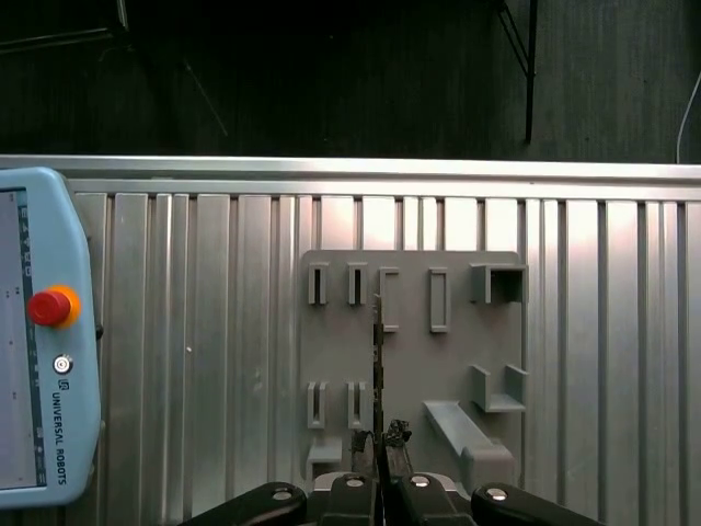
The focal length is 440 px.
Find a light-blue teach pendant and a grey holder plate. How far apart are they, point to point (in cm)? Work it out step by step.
Light-blue teach pendant: pixel (44, 341), depth ≈ 37.0 cm
Grey holder plate: pixel (405, 363), depth ≈ 40.7 cm
Difference in the image plane ≈ 31.7 cm
Depth difference = 40.7 - 37.0 = 3.7 cm
Total distance = sqrt(difference in the image plane^2 + depth difference^2) = sqrt(31.7^2 + 3.7^2) = 31.9 cm
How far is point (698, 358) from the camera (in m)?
0.41
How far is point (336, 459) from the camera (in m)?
0.37
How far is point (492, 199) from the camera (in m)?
0.42
